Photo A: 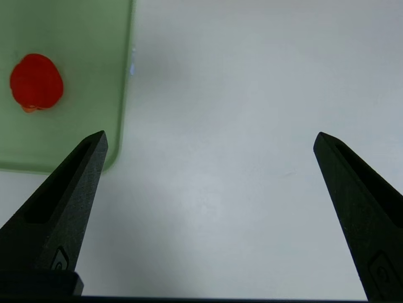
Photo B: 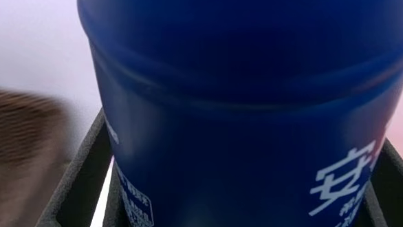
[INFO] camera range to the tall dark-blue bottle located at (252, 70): 2 inches
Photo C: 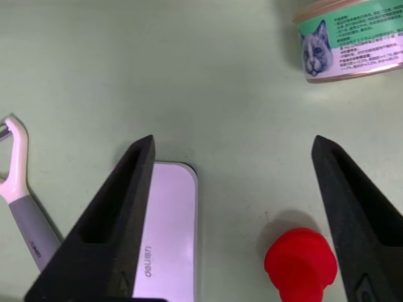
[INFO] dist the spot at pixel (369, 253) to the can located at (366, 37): 4 inches
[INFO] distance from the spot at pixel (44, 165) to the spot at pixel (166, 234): 5 inches
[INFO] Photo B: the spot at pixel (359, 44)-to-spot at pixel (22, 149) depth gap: 17 inches
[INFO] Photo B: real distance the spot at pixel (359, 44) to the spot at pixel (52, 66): 16 inches
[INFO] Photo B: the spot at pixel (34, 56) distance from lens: 16 inches
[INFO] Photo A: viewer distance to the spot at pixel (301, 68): 13 inches
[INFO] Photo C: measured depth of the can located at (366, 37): 5 inches
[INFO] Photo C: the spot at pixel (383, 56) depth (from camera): 5 inches
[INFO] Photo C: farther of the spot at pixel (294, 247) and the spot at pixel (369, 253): the spot at pixel (294, 247)
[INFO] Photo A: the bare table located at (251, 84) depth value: 12 inches
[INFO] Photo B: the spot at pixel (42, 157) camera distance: 16 inches
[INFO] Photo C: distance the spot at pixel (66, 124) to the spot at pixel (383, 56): 8 inches
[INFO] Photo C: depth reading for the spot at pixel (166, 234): 8 inches
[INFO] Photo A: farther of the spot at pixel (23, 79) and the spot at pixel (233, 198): the spot at pixel (233, 198)
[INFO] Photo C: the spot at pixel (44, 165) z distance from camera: 10 inches
